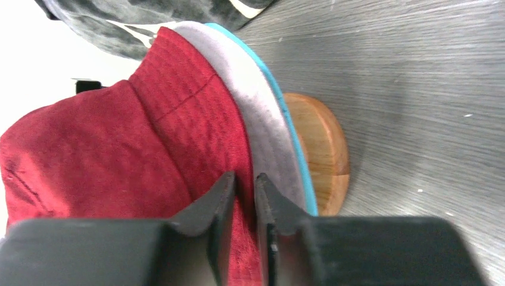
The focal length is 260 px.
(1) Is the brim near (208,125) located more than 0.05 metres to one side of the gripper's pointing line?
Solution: No.
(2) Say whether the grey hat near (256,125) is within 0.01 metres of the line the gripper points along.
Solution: No.
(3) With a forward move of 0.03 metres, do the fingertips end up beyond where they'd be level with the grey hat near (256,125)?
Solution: Yes.
